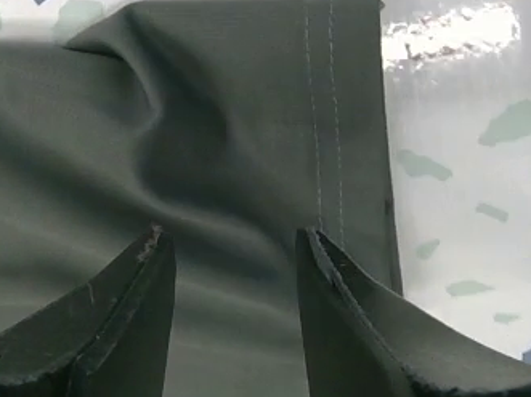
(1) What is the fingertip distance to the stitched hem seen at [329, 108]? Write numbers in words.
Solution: Six centimetres
